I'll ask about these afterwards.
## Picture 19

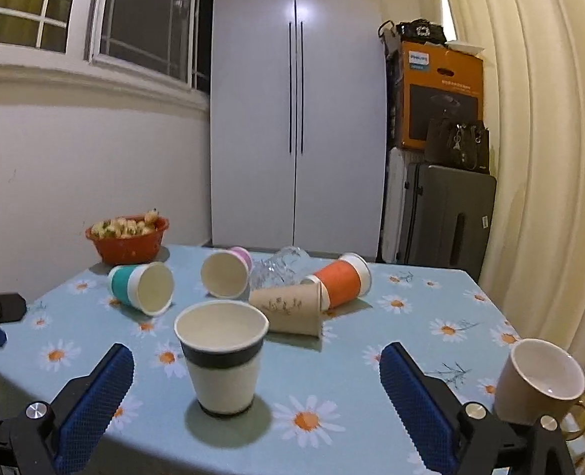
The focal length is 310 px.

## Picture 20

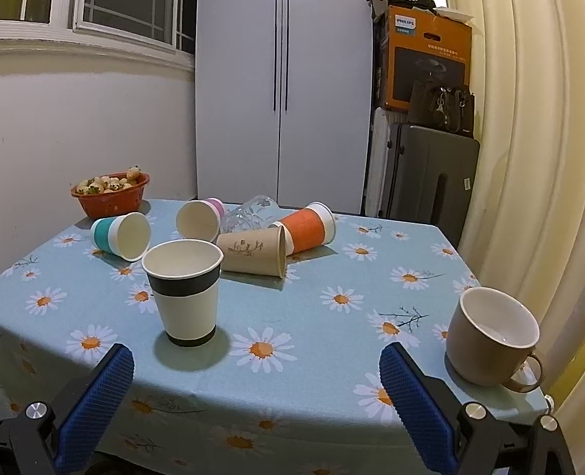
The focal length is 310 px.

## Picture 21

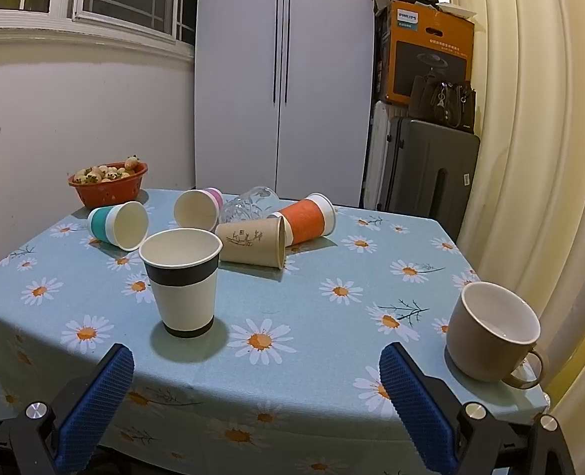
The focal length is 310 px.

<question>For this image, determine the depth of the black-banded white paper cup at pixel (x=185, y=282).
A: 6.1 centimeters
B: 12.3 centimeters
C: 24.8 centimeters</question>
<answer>C: 24.8 centimeters</answer>
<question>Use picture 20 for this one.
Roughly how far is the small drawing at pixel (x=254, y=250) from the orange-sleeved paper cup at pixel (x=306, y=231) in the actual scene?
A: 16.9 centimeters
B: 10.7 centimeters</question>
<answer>B: 10.7 centimeters</answer>
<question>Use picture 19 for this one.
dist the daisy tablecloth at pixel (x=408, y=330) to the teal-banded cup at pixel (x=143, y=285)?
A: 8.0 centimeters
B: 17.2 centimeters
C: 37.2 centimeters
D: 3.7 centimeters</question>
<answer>C: 37.2 centimeters</answer>
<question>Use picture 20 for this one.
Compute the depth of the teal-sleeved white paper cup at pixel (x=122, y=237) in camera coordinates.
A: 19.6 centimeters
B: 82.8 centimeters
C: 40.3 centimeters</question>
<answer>C: 40.3 centimeters</answer>
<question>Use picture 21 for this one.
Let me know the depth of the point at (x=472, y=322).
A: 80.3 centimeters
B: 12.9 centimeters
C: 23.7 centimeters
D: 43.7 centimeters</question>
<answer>C: 23.7 centimeters</answer>
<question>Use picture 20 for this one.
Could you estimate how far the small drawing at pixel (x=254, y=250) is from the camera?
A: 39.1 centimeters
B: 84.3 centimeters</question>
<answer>A: 39.1 centimeters</answer>
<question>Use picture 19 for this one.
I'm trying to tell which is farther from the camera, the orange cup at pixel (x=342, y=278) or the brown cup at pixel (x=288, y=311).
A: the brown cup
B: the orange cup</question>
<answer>B: the orange cup</answer>
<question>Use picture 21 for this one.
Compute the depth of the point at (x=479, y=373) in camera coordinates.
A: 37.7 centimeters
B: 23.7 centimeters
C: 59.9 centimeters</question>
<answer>B: 23.7 centimeters</answer>
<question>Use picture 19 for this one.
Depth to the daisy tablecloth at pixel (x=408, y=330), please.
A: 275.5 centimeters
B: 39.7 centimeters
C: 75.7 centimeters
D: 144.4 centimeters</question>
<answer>B: 39.7 centimeters</answer>
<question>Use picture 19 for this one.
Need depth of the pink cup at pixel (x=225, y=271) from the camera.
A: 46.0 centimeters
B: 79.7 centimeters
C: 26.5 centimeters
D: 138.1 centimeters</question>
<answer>A: 46.0 centimeters</answer>
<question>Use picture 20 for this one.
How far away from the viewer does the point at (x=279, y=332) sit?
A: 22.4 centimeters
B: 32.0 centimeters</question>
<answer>B: 32.0 centimeters</answer>
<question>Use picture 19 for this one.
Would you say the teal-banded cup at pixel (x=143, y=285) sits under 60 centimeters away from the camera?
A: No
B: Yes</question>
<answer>B: Yes</answer>
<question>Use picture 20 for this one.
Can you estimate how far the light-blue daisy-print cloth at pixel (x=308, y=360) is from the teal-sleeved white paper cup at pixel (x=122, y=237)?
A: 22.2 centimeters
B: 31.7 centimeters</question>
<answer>B: 31.7 centimeters</answer>
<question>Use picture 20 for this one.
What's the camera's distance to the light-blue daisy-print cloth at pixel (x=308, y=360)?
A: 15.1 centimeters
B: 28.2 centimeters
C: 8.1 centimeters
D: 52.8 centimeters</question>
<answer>B: 28.2 centimeters</answer>
